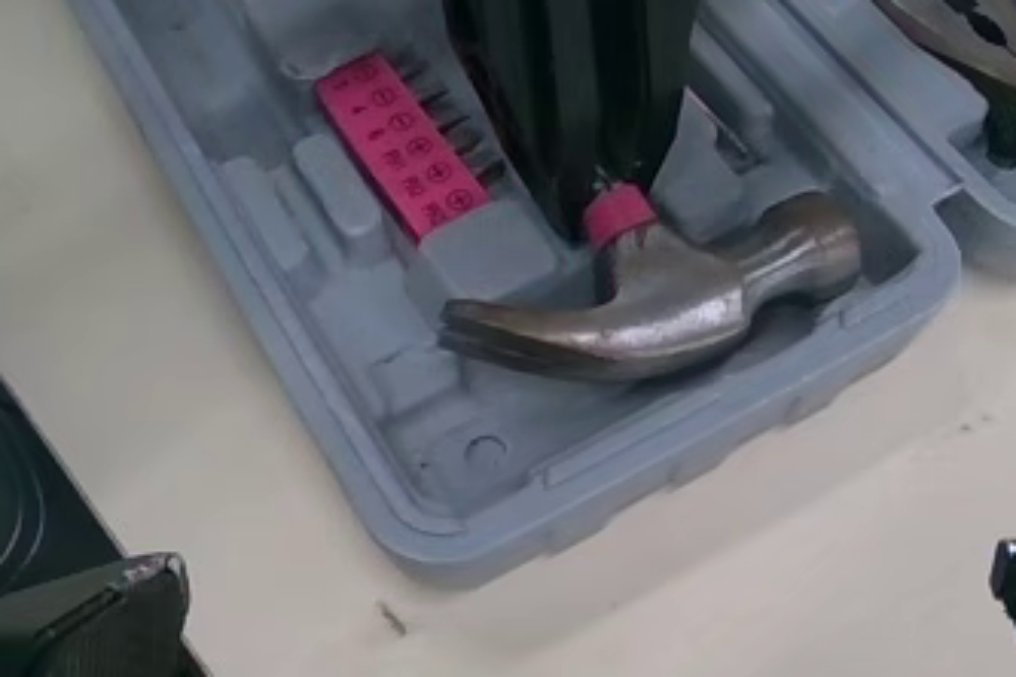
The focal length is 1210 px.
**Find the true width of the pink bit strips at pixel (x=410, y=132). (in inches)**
0.7 in

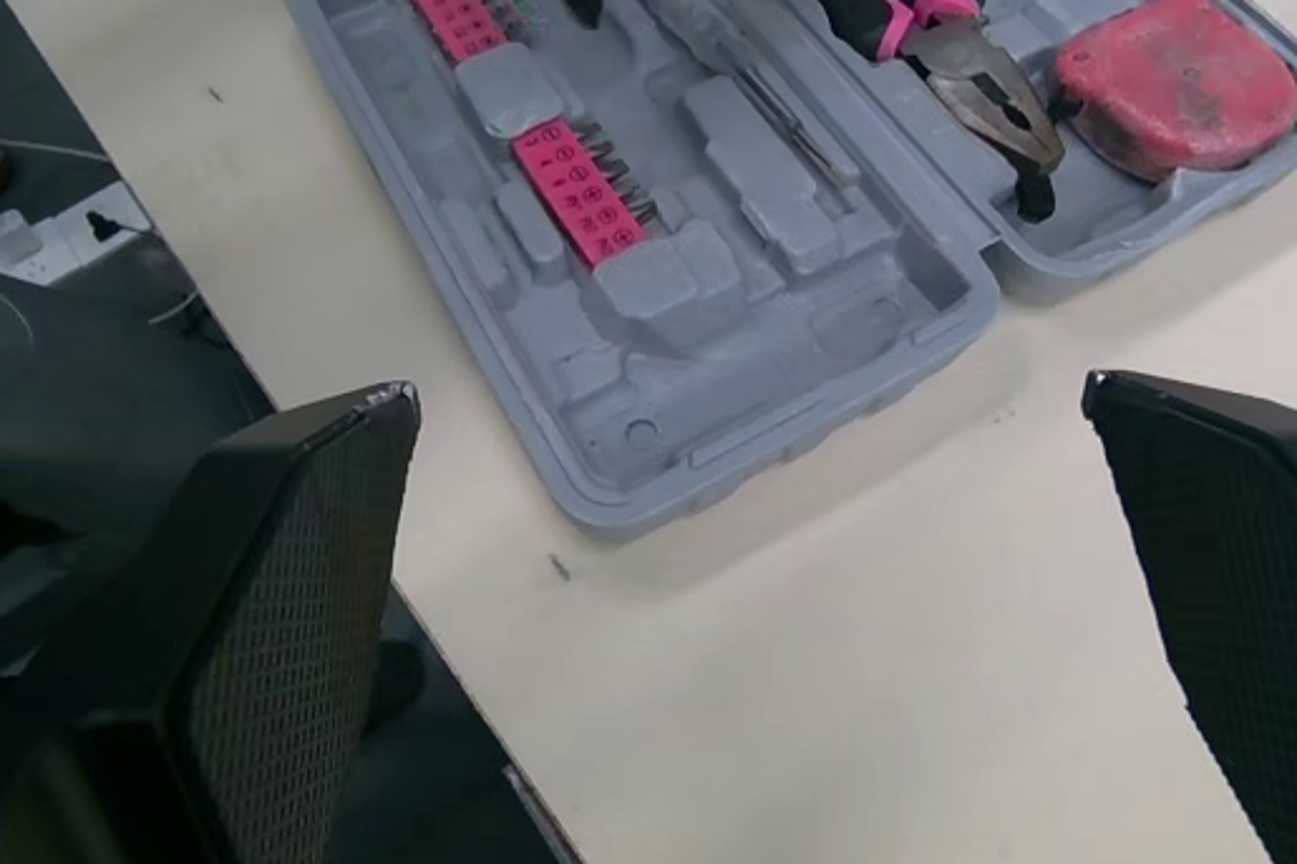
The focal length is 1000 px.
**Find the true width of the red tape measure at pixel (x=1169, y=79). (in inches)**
2.4 in

